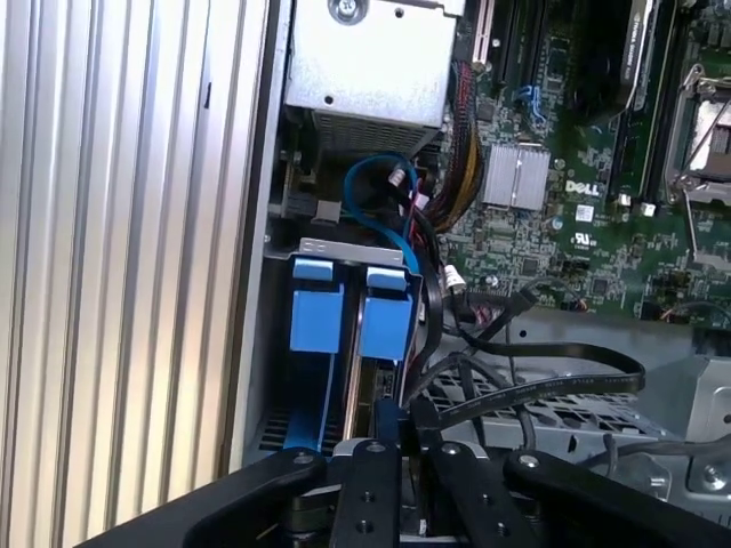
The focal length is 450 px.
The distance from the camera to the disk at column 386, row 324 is 0.19 meters.
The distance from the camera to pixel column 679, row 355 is 0.37 meters.
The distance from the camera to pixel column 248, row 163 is 0.34 meters.
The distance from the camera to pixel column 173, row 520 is 0.08 meters.
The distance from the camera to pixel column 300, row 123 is 0.20 meters.
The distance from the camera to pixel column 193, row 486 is 0.36 meters.
